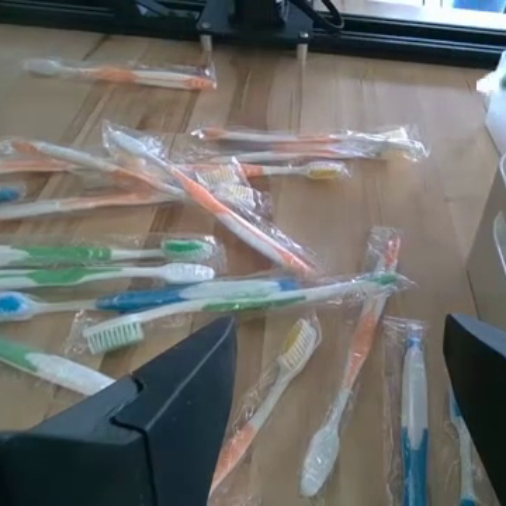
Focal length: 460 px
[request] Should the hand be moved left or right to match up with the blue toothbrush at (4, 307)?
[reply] Left.
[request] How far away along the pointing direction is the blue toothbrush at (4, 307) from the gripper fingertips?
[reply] Approx. 13 centimetres.
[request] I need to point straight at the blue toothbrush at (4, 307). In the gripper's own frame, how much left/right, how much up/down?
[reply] 18 centimetres to the left / 6 centimetres down.
